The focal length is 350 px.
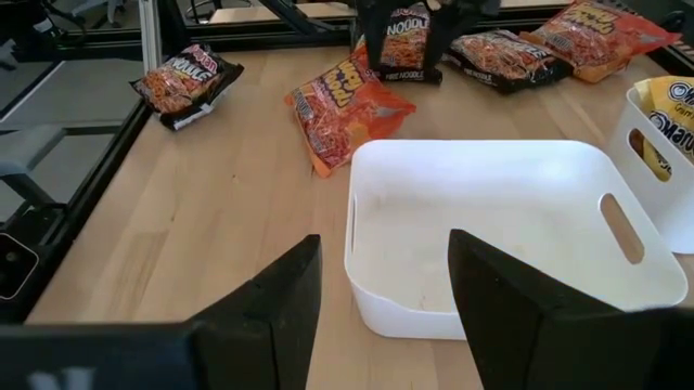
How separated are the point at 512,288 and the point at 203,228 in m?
0.320

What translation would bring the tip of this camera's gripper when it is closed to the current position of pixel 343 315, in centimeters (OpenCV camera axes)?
(-1.2, 7.8, 16.6)

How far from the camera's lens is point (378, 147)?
0.290m

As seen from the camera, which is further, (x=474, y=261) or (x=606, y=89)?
(x=606, y=89)

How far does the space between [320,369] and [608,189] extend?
25.0 cm

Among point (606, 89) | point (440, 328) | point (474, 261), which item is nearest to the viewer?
point (474, 261)

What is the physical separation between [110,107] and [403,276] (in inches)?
85.83

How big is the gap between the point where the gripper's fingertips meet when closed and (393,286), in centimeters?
18.8

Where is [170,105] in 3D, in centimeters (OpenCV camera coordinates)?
(-21.1, -10.5, 42.7)

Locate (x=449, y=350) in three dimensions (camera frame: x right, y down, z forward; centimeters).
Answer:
(7.6, 11.4, 25.4)

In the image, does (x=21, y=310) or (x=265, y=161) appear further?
(x=265, y=161)

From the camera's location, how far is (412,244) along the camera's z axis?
313mm

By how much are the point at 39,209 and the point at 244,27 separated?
0.418 m

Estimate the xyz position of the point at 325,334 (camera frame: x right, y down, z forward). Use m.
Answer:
(-0.014, 0.107, 0.266)

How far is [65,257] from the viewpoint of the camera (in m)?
0.327

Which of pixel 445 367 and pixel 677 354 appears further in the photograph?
pixel 445 367

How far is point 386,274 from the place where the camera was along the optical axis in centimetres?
29.4

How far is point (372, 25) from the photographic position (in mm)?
355

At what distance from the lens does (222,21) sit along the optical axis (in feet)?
2.170

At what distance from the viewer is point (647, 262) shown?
22.3 cm

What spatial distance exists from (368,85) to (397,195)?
141 millimetres

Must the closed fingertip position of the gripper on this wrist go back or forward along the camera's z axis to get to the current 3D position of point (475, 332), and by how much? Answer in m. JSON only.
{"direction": "back", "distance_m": 0.023}

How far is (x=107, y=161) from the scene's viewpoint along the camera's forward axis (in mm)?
407

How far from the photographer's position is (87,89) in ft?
6.816

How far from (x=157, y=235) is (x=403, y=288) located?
0.235 m

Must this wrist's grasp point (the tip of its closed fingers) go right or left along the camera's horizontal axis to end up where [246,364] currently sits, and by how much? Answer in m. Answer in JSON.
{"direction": "left", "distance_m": 0.024}

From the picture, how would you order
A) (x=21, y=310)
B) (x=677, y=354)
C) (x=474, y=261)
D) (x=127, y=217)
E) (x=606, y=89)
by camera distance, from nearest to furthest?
(x=677, y=354)
(x=474, y=261)
(x=21, y=310)
(x=127, y=217)
(x=606, y=89)
